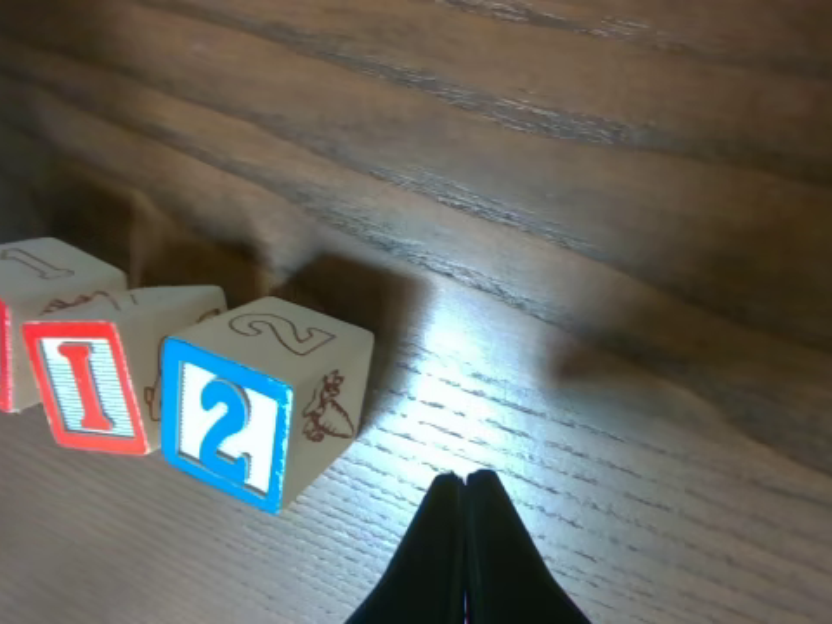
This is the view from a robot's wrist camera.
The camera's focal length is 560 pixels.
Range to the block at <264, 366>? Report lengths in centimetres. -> 10.0 cm
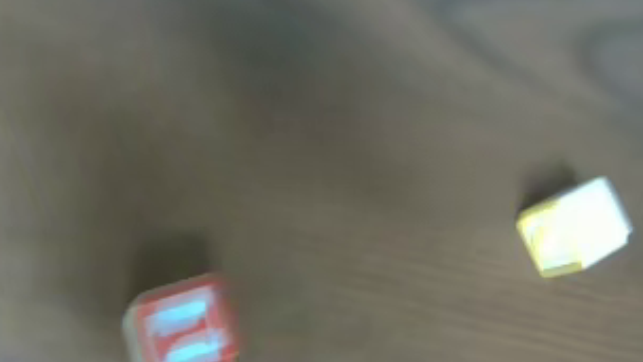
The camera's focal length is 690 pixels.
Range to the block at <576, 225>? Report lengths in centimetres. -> 30.3 cm
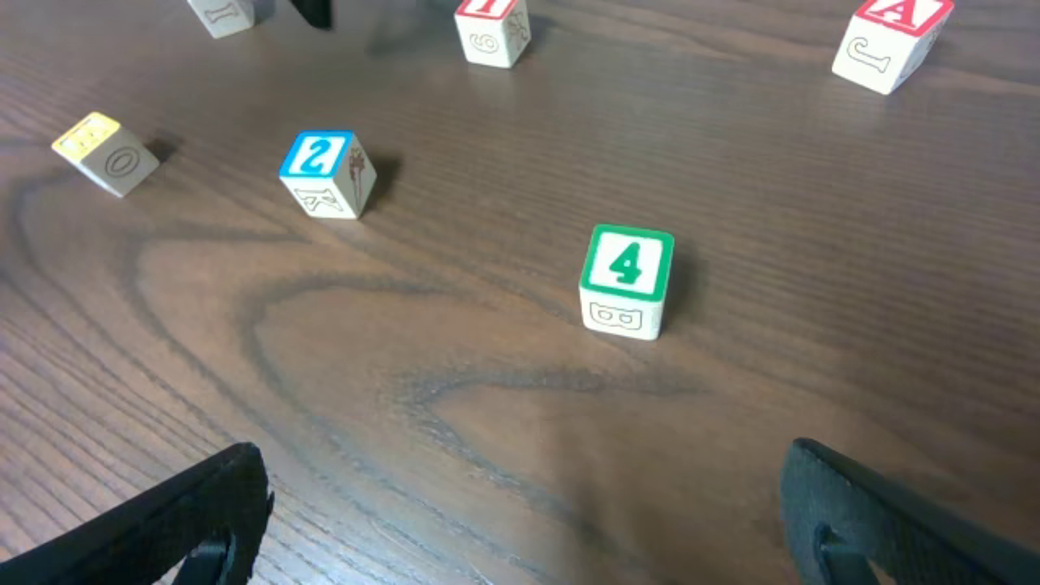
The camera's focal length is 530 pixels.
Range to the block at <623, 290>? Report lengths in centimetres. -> 18.3 cm
